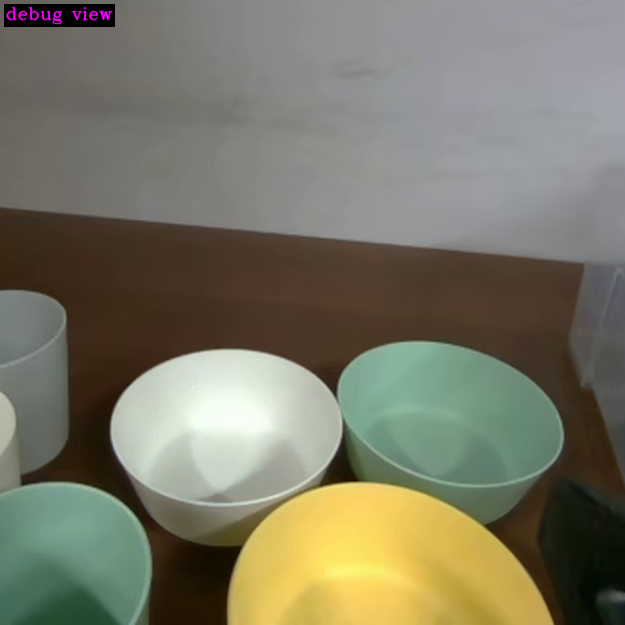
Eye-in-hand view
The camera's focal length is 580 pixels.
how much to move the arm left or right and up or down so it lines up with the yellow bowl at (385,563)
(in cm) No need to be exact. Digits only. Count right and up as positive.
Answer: [5, -15]
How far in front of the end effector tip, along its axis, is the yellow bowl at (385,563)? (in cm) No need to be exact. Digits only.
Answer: 12
